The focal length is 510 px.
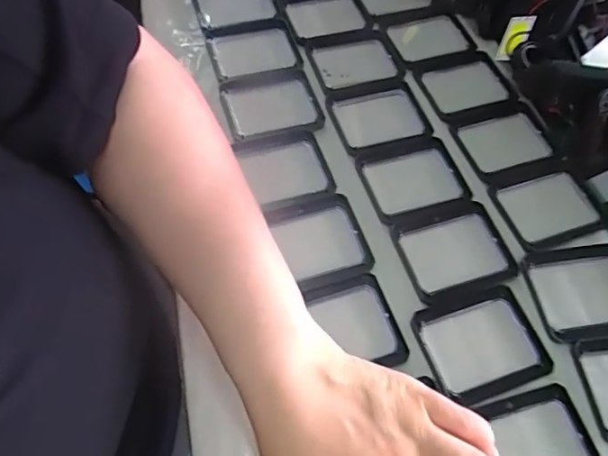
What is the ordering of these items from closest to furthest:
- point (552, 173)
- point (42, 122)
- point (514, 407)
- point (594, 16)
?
point (42, 122), point (514, 407), point (552, 173), point (594, 16)

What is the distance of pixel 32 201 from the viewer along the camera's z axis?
0.232 meters

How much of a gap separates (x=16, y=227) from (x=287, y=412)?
0.494 ft

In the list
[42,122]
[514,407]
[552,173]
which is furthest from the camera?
[552,173]

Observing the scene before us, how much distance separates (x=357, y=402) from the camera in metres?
0.255

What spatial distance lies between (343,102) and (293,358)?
0.847 ft

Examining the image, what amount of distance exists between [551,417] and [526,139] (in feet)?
0.750

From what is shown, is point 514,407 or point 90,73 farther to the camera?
point 514,407

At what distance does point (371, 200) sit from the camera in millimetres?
392

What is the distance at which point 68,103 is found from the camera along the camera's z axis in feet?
0.771

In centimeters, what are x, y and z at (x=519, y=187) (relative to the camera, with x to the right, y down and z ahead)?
(17.4, -3.2, 40.9)

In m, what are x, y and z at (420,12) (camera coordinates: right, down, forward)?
(0.118, -0.219, 0.514)

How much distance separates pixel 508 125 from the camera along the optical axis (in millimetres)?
442

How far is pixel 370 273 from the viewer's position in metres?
0.358

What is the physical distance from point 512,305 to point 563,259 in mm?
62

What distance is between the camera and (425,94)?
0.454m

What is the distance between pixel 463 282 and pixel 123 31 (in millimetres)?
273

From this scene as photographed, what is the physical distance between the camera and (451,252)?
0.372 m

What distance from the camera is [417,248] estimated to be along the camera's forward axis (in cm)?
37.4

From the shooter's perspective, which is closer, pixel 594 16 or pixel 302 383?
pixel 302 383

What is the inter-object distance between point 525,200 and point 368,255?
139mm

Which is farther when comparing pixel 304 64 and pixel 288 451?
pixel 304 64

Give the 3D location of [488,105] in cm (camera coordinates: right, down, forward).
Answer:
(16.5, -10.9, 45.2)
